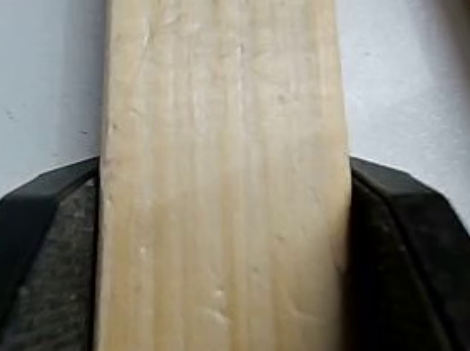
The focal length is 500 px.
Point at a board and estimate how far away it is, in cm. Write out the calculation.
Position in the image: (224, 171)
Edges: (106, 103), (342, 103)
Size in pixels = 342 - 106 = 236 px
True size ≈ 3.9 cm
Distance from the camera = focal length * true size / size in pixels = 500 * 3.9 / 236 = 8.3 cm
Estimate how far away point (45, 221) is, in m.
0.068
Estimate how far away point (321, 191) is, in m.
0.079
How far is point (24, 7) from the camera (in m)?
0.115
